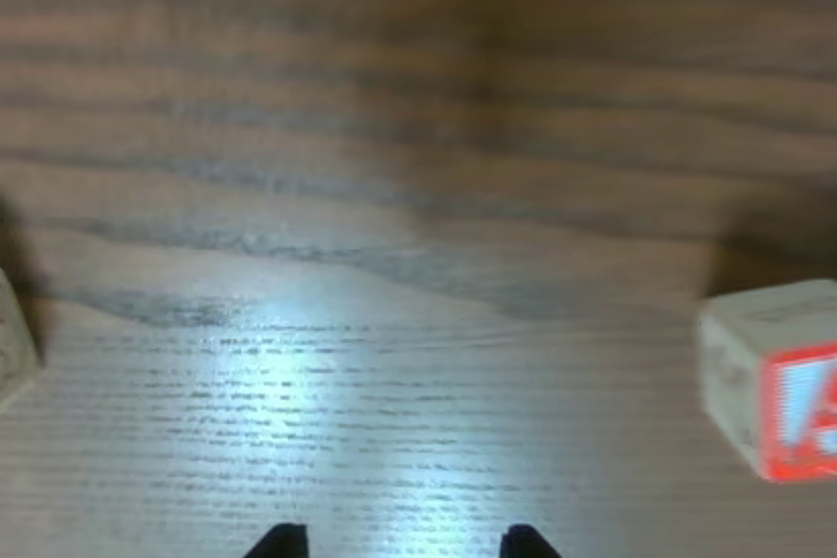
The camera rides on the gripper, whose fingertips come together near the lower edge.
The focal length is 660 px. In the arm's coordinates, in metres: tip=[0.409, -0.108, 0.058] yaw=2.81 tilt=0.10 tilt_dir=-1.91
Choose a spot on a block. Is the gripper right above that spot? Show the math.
Block: pixel (813, 360)
Spot straight below the gripper: (394, 365)
Offset right in the image ≈ 0.079 m
Offset up in the image ≈ 0.017 m
Image right, in the arm's axes = (cos(yaw), sin(yaw)) = (cos(2.81), sin(2.81)) = (-0.946, 0.326)
Image up, in the arm's axes = (-sin(yaw), cos(yaw)) = (-0.326, -0.946)
Move = offset right × image right + offset up × image up = 0.079 × (-0.946, 0.326) + 0.017 × (-0.326, -0.946) = (-0.080, 0.010) m
New position = tip + move = (0.409, -0.108) + (-0.080, 0.010) = (0.329, -0.098) m
Length of the move = √((-0.080)² + 0.010²) = 0.081 m
Lined up (within 0.02 m)? 0.081 ≥ 0.02, so no
